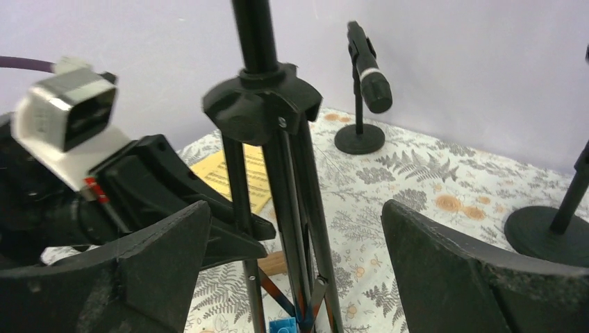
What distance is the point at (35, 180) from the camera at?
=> 22.4 cm
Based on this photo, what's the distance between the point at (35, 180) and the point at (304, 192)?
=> 20.5 cm
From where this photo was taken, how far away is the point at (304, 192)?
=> 19.0 cm
